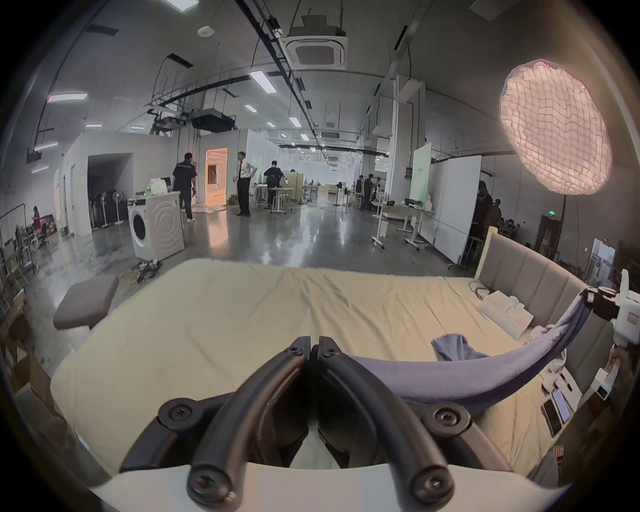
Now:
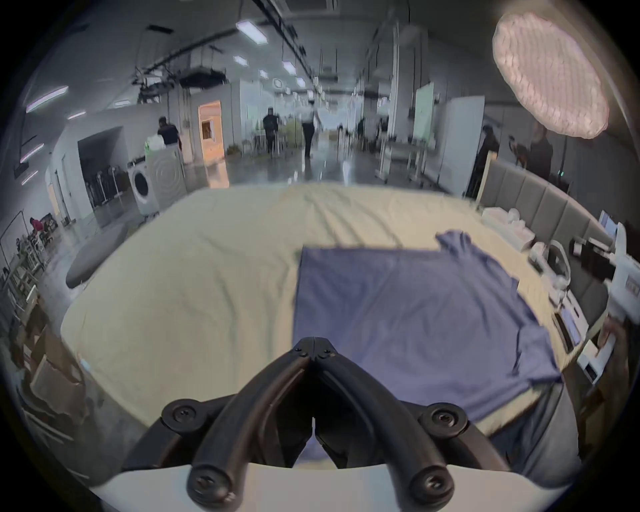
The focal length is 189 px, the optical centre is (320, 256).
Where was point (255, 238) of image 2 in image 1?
[247, 351]
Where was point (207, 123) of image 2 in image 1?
[213, 167]
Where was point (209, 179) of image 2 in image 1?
[209, 226]
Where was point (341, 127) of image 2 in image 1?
[340, 185]
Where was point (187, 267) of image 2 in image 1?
[179, 375]
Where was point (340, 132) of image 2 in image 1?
[339, 190]
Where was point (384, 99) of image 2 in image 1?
[382, 156]
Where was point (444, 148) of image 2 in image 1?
[440, 210]
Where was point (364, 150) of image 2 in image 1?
[361, 208]
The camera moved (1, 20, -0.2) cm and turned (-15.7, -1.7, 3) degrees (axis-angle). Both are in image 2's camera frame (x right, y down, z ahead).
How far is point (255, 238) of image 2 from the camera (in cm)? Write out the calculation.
Same point in image 1: (247, 351)
Lens distortion: too large to triangulate
Depth ≈ 54.4 cm
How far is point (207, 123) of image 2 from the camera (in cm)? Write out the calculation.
Same point in image 1: (213, 167)
Lens distortion: too large to triangulate
Depth ≈ 506.8 cm
